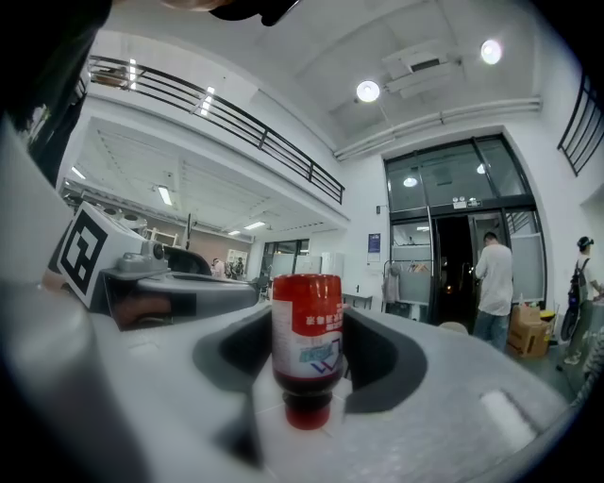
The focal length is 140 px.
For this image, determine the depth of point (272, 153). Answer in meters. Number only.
2.46
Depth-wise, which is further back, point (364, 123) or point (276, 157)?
point (364, 123)
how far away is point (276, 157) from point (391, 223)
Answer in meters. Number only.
3.03
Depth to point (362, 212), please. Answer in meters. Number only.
3.55
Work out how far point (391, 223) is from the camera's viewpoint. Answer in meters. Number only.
3.20
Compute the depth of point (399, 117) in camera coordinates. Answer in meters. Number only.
2.92
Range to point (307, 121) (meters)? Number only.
3.17
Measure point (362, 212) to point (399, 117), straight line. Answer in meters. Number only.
3.13
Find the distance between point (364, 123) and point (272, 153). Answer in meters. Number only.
3.43
